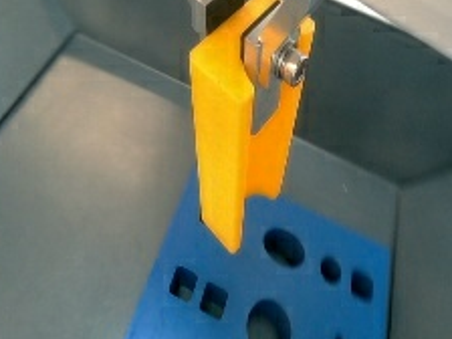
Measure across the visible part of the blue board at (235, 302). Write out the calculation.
Real size ≈ 24.0 cm
Opposite edges: (142, 298), (386, 311)
Size in pixels = √((386 - 142)² + (311 - 298)²) = 244 px
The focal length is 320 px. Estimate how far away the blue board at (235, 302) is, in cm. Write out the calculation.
Depth = focal length · real size / size in pixels = 320 · 24.0 / 244 = 31.5 cm
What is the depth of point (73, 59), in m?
0.49
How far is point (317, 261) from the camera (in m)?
0.33
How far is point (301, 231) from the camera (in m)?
0.34
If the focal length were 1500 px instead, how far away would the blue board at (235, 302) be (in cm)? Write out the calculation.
Depth = focal length · real size / size in pixels = 1500 · 24.0 / 244 = 147.5 cm
